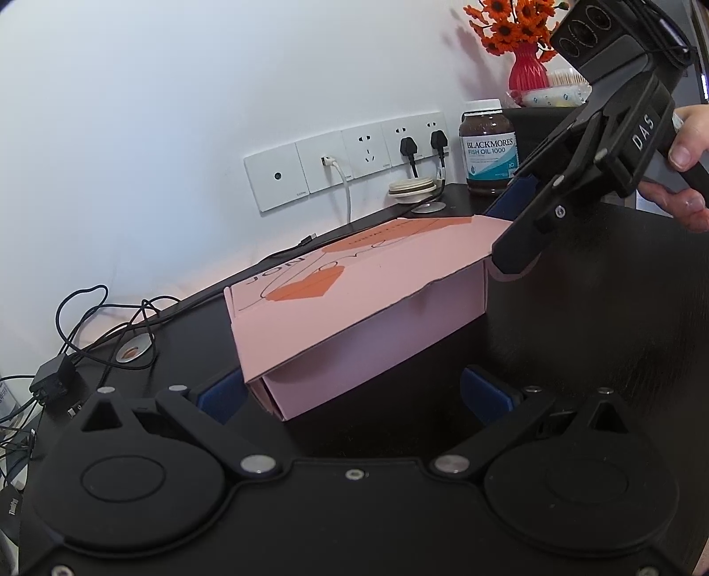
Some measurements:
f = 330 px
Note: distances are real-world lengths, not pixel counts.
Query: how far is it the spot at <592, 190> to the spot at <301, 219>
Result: 458 millimetres
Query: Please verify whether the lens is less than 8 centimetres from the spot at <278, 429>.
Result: nope
